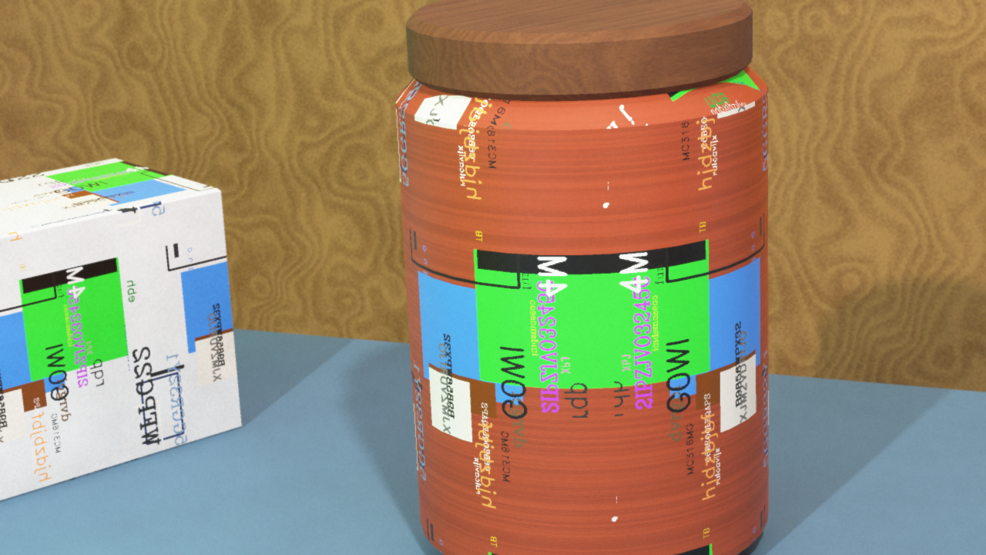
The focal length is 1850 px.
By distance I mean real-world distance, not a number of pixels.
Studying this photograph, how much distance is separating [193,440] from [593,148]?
0.642 ft

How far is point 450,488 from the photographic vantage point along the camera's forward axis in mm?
436

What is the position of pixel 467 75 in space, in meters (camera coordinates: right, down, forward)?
(-0.005, -0.044, 0.404)

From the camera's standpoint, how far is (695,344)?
1.360 feet

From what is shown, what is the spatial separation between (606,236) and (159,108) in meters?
0.515

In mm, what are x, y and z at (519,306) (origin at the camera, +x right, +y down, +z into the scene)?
(6, 6, 409)

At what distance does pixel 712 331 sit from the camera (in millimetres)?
417

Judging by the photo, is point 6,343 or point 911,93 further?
point 911,93

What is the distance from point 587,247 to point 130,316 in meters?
0.169

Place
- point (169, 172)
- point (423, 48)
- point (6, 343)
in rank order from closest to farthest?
1. point (423, 48)
2. point (6, 343)
3. point (169, 172)

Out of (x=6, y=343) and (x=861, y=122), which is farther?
(x=861, y=122)

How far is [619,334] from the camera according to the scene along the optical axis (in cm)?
40.8

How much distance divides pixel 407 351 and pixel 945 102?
0.264 metres

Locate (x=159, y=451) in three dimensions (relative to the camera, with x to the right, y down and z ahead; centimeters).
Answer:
(-9.6, 5.0, 53.3)

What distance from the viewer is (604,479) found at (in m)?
0.417

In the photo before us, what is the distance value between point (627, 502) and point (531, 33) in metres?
0.108

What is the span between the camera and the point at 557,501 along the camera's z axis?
1.378 ft

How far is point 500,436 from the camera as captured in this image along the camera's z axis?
421mm

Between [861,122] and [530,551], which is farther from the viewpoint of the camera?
[861,122]

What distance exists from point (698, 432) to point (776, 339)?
0.382m

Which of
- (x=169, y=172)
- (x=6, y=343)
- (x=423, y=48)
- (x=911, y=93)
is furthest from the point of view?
(x=169, y=172)

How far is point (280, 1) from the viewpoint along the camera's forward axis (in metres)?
0.838

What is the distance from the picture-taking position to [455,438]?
430mm
